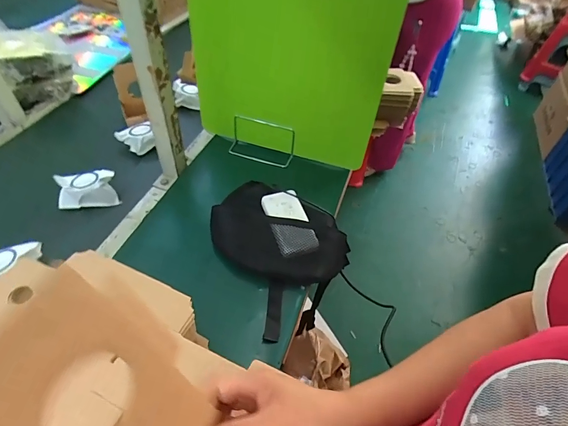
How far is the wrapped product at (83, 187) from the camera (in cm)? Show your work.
Opposite edges: (58, 204), (118, 197)
Real size ≈ 12.8 cm
Apparent size = √((118 − 58)² + (204 − 197)²) = 60 px
Focal length ≈ 360 px
Distance from the camera = focal length × real size / apparent size = 360 × 12.8 / 60 = 76.8 cm
